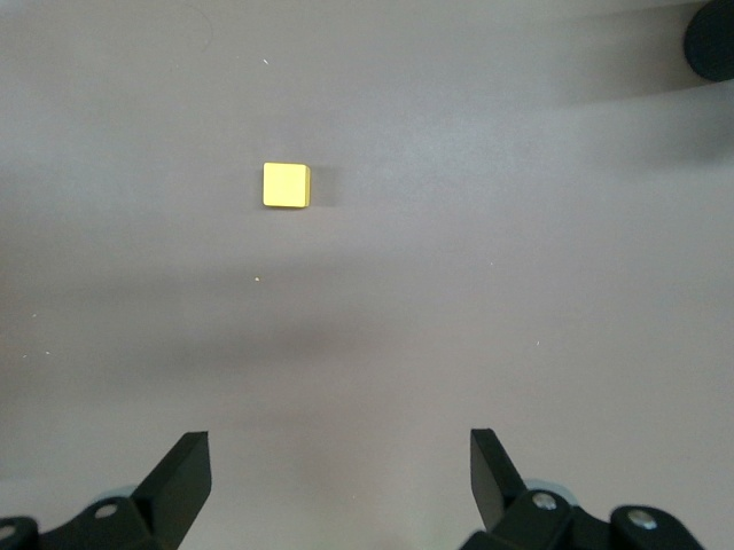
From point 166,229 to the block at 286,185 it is 19 cm.
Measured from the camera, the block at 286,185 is 52 cm away.
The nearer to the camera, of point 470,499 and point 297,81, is point 297,81.
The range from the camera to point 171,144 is 57 cm.
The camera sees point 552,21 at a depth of 54 cm.
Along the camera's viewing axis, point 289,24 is 54 cm out.
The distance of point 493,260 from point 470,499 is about 35 cm.
